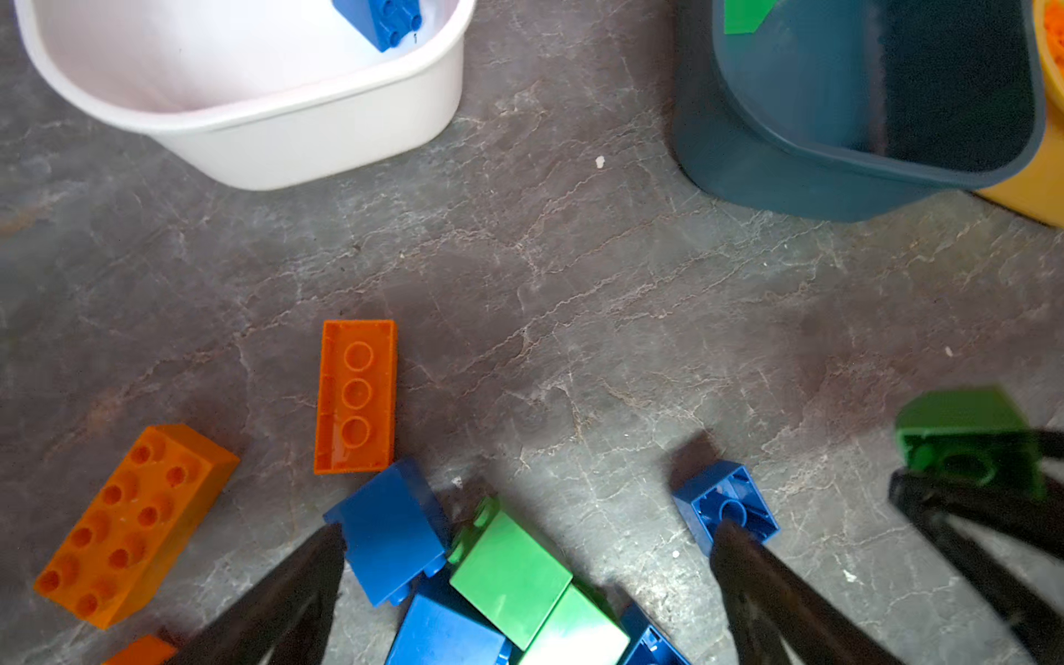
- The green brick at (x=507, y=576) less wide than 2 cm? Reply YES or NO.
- NO
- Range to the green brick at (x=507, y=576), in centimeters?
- The depth is 14.8 cm.
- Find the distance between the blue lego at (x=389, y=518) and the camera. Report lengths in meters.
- Depth: 0.147 m.
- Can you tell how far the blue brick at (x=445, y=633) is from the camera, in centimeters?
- Estimated at 14.2 cm.
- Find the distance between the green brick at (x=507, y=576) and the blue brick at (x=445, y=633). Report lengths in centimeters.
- Somewhere around 3.0 cm.
